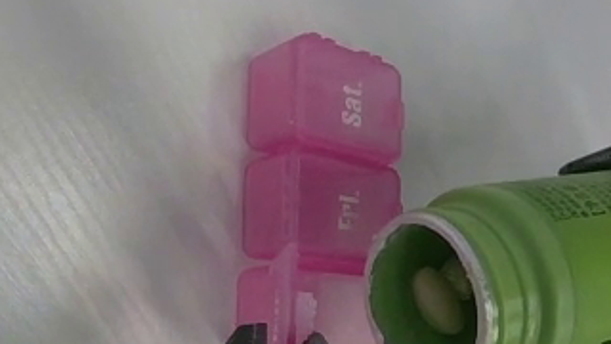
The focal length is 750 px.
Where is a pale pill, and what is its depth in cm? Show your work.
Location: (436, 297)
Edge pixels: (422, 270), (454, 334)
Size in the image = √((454 - 422)² + (334 - 270)²) = 72 px
Real size ≈ 1.6 cm
Depth = focal length × real size / size in the image = 750 × 1.6 / 72 = 16.7 cm
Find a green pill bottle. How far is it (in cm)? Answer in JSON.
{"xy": [520, 287], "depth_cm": 14.9}
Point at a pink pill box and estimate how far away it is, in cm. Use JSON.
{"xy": [325, 102], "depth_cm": 18.6}
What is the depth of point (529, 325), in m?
0.149
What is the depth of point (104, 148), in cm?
17.5
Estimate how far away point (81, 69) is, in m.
0.173
